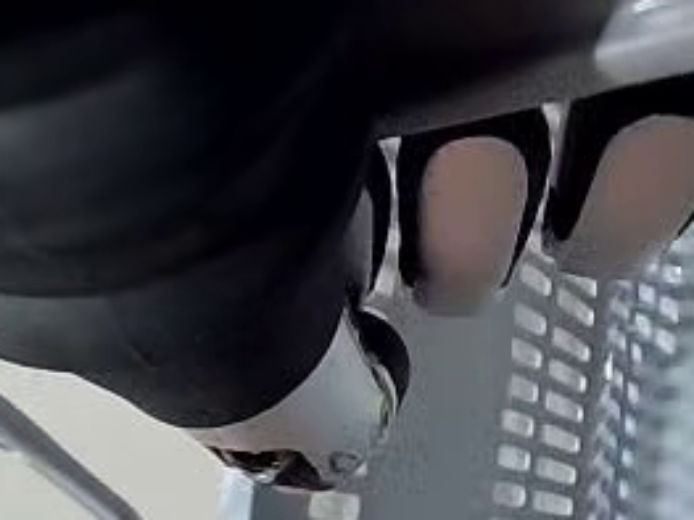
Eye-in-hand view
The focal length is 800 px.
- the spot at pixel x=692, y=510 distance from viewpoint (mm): 295
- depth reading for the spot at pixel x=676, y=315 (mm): 326
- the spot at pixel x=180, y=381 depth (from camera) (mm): 77
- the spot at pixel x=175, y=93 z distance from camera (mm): 54
